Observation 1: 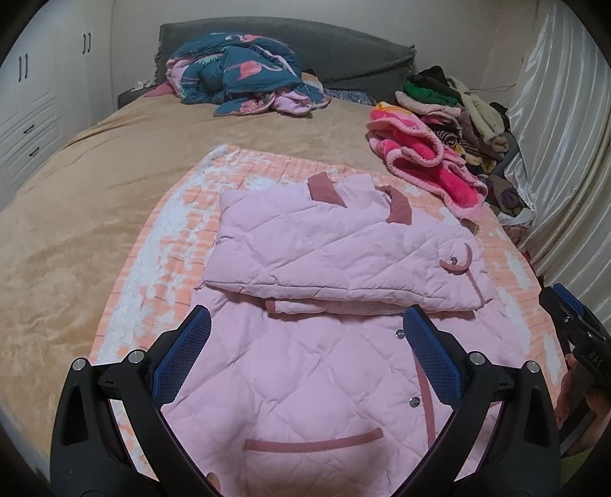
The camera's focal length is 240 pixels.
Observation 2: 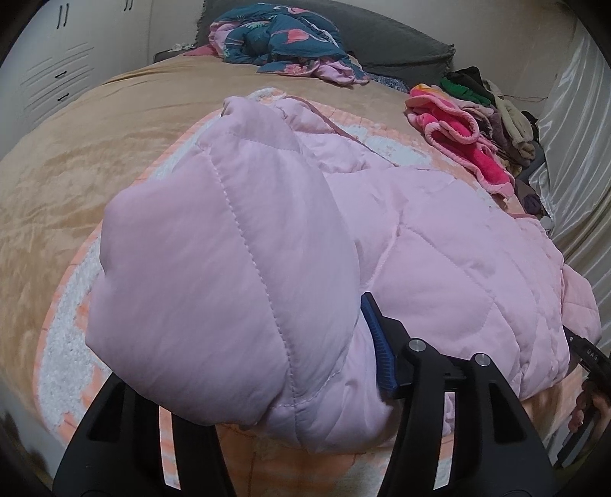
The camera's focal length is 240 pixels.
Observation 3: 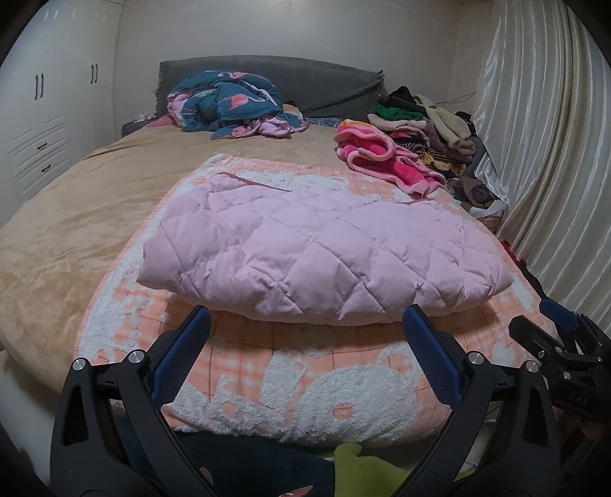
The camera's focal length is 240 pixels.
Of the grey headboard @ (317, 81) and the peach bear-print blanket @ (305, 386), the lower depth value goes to the peach bear-print blanket.
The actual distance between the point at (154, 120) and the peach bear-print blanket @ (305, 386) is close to 2470 millimetres.
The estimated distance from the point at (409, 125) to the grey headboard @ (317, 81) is 904 millimetres.
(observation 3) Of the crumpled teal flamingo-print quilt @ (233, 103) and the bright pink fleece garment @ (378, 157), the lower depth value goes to the bright pink fleece garment.
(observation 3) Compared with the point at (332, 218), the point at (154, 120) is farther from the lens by 1365 millimetres.
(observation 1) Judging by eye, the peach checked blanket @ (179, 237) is 362 millimetres from the camera.
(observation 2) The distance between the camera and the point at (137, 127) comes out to 343 millimetres.
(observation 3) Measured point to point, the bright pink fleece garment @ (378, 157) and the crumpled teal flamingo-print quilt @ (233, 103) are 849 millimetres apart.
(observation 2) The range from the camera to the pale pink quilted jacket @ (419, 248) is 126 millimetres.
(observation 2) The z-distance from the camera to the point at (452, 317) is 99 millimetres.
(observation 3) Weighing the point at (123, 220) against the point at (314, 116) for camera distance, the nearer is the point at (123, 220).
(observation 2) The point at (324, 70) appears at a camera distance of 836 millimetres.
